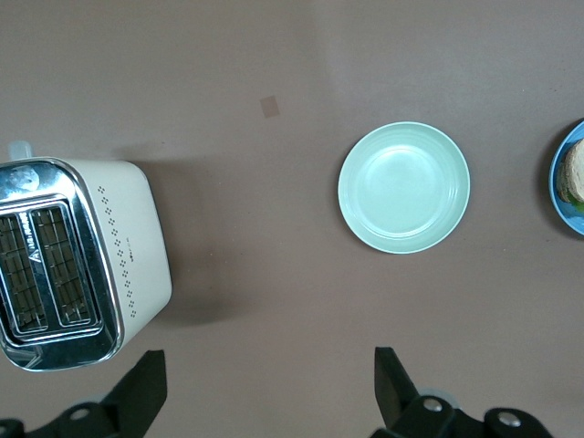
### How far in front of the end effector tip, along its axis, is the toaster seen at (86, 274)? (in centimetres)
23.2

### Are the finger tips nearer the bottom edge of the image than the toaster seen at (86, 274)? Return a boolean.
true

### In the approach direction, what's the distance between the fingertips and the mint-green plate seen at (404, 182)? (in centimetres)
39.2

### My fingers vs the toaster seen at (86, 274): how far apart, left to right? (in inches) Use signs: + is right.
-8.9

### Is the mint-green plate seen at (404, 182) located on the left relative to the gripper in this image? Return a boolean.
false

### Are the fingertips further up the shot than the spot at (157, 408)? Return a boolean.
true

